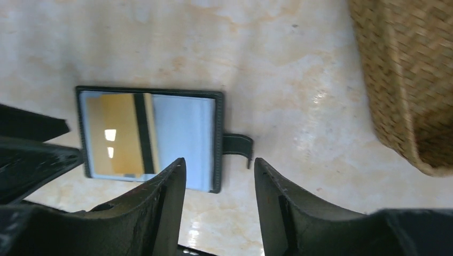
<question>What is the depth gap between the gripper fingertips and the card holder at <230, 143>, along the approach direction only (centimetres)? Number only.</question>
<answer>5.7</answer>
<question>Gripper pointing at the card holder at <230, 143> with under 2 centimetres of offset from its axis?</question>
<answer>no</answer>
